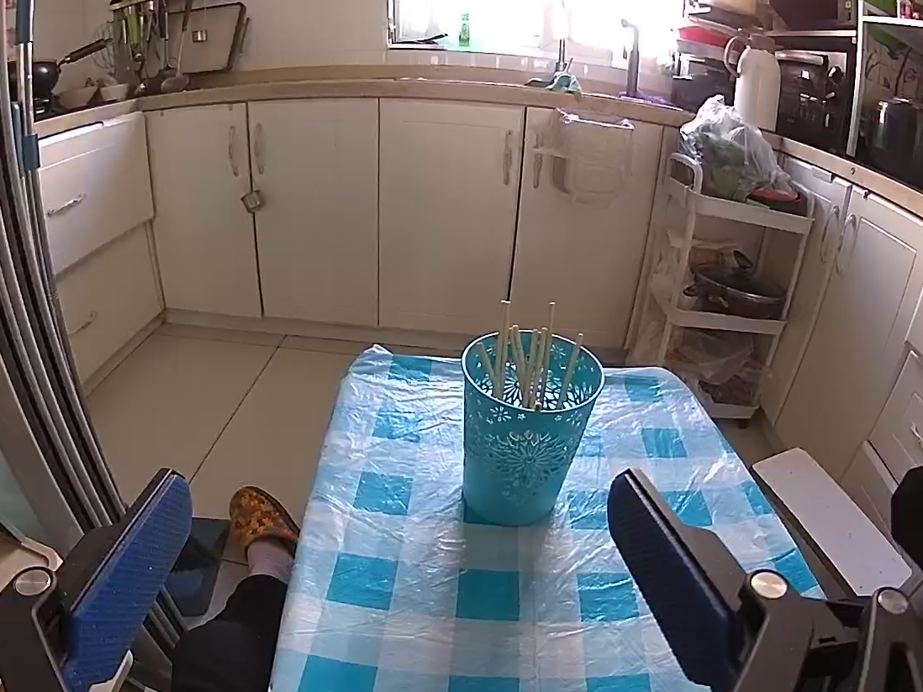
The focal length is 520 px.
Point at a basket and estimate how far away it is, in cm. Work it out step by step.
Pixel: (519, 451)
Edges: (464, 429), (584, 429)
Size in the image = 584 − 464 = 120 px
Physical size ≈ 10.6 cm
Depth = focal length × physical size / size in the image = 520 × 10.6 / 120 = 45.9 cm
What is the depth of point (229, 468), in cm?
112.1
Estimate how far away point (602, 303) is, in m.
1.378
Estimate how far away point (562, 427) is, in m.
0.403
